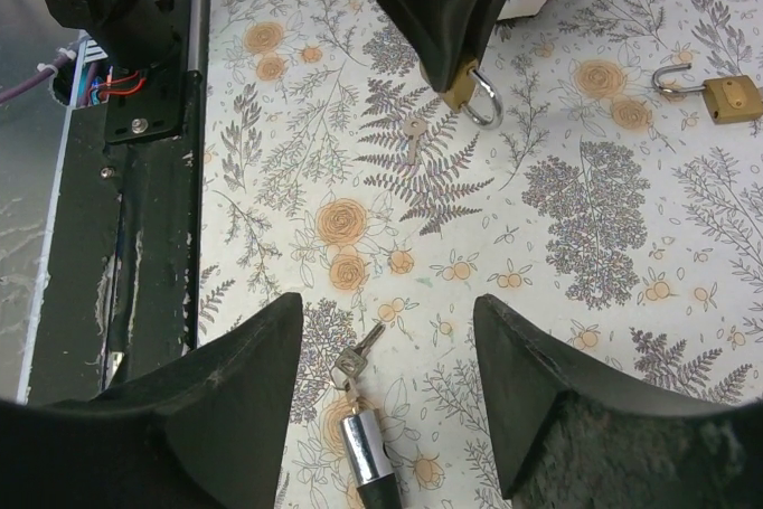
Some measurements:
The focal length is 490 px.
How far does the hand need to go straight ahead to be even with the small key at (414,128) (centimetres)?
24.5 centimetres

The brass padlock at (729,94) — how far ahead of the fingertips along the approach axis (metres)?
0.233 metres

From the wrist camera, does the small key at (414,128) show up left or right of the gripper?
Right

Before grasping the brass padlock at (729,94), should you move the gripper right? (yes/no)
Yes

